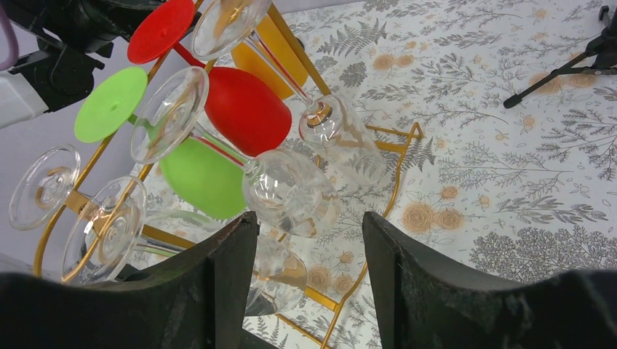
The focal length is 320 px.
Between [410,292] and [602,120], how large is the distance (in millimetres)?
477

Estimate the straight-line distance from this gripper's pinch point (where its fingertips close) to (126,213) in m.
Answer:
0.109

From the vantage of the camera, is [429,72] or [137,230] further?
[429,72]

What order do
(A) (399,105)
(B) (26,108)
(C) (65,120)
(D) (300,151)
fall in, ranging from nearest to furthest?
(B) (26,108) → (A) (399,105) → (D) (300,151) → (C) (65,120)

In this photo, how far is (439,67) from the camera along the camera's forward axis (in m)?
0.535

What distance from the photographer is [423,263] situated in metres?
0.081

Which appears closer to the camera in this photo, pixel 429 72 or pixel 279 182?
pixel 279 182

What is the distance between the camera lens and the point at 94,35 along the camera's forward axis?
0.376 meters

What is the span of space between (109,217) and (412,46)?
1.864 ft

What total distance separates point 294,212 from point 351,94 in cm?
38.9

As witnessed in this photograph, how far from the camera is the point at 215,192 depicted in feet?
1.091

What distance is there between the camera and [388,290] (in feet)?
0.335

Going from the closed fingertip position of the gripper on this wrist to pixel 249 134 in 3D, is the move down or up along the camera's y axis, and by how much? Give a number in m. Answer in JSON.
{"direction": "up", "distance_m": 0.068}

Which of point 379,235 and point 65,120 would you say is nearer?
point 379,235

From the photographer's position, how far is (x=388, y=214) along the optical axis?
466mm

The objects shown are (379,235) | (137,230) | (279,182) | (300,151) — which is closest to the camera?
(379,235)

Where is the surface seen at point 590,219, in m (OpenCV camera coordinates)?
(0.320, 0.048, 0.357)

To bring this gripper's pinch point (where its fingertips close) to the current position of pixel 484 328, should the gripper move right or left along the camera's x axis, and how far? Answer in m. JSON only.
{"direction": "right", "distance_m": 0.029}

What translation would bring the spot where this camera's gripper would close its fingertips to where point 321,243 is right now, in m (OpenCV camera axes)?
(0.017, 0.084, 0.344)

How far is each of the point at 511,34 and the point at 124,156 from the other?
898 mm

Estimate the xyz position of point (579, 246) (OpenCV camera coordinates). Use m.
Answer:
(0.303, 0.077, 0.351)

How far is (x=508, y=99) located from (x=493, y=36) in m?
0.130

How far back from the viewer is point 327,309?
44.6 cm

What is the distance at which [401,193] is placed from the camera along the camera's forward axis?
471mm

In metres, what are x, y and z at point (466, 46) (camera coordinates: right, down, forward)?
(0.263, -0.223, 0.530)

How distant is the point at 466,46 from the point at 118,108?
1.739ft

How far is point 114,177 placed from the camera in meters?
0.818
